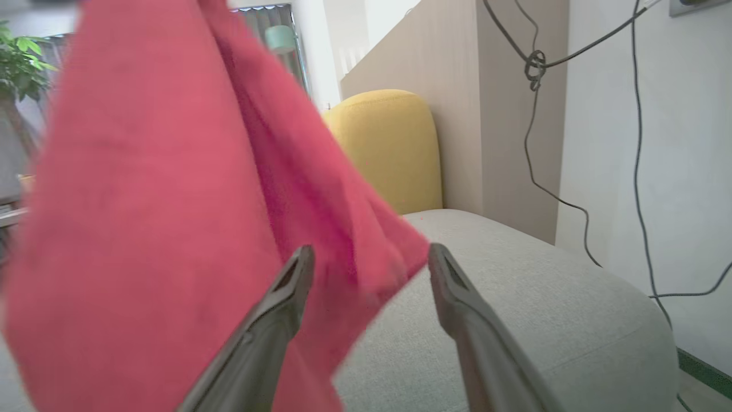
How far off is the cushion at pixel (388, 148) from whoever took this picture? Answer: 771 millimetres
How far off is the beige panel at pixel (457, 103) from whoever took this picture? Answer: 709 millimetres
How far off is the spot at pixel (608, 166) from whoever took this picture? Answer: 625 millimetres
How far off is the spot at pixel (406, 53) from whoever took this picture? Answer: 925 millimetres
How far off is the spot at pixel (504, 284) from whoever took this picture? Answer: 361 millimetres
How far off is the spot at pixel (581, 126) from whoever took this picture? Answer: 662 millimetres
